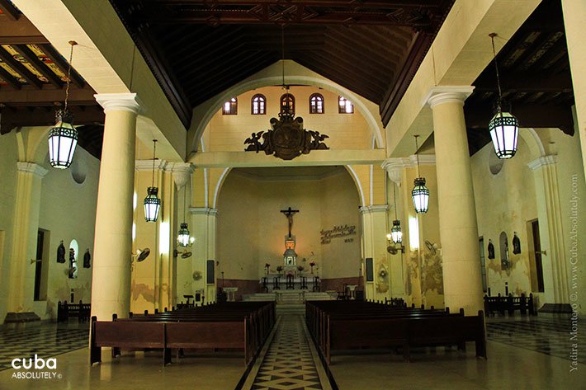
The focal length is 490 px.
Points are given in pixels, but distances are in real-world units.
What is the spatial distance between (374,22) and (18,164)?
1097cm

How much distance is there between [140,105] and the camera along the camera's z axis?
31.4ft

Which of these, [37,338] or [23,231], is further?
[23,231]

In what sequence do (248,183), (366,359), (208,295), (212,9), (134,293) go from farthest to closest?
(248,183), (208,295), (134,293), (212,9), (366,359)

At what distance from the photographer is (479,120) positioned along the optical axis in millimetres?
12992

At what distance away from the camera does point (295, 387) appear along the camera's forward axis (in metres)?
5.48

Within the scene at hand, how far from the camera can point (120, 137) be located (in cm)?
907

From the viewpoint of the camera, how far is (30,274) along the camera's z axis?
14.5m

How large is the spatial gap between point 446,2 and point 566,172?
323 inches

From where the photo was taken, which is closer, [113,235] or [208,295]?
[113,235]

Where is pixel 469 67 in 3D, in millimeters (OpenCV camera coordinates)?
(3109, -2257, 8719)

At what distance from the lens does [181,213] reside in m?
22.1

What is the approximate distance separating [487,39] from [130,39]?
249 inches

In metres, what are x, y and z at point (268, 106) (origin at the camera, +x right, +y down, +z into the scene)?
(-1.23, -4.45, 24.88)

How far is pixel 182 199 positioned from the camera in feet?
70.8

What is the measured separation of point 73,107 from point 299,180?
66.8 ft

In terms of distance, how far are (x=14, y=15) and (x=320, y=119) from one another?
16944 millimetres

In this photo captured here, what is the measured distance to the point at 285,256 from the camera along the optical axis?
30.1m

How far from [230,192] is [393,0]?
72.0 feet

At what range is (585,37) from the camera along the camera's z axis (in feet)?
13.9

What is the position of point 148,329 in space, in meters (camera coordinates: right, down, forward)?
(-2.13, 1.98, 7.26)

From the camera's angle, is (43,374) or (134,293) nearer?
(43,374)

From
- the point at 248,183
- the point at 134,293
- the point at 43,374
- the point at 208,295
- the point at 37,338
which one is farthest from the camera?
the point at 248,183
